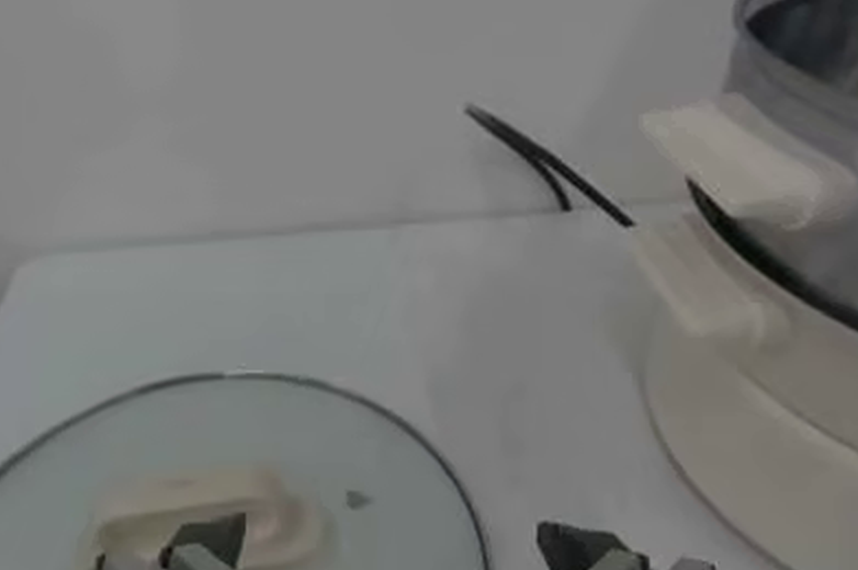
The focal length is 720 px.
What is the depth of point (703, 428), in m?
0.371
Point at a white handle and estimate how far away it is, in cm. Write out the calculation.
Pixel: (762, 174)
Opposite edges: (669, 109), (830, 221)
Span in pixels = √((830 - 669)² + (221 - 109)²) = 196 px
True span ≈ 7.8 cm
Distance from the camera = focal length × true span / span in pixels = 720 × 7.8 / 196 = 28.7 cm
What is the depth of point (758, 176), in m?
0.261
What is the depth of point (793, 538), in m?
0.336
